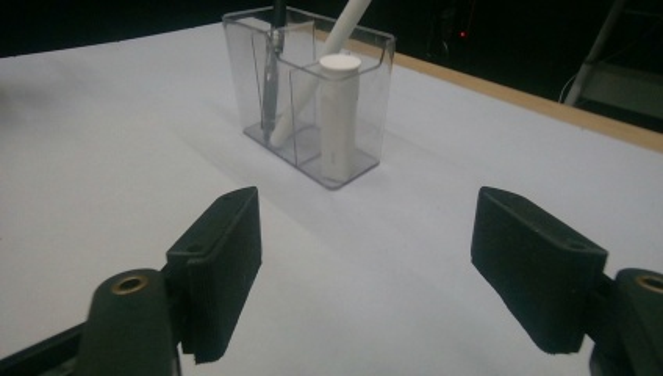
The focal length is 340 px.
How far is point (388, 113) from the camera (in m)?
0.36
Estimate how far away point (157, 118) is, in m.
0.34
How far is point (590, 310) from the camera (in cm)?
6.7
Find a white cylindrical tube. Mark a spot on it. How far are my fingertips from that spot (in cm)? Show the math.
Where the fingertips would meet: at (358, 207), depth ≈ 11.2 cm
White cylindrical tube: at (340, 66), depth ≈ 23.4 cm
Forward = object depth - fingertip depth = 23.4 - 11.2 = 12.2 cm
Right of the fingertips ≈ -0.3 cm
Down from the fingertips ≈ -9.0 cm
Straight-line distance = √(forward² + right² + down²) = √(12.2² + (-0.3)² + (-9.0)²) = 15.2 cm
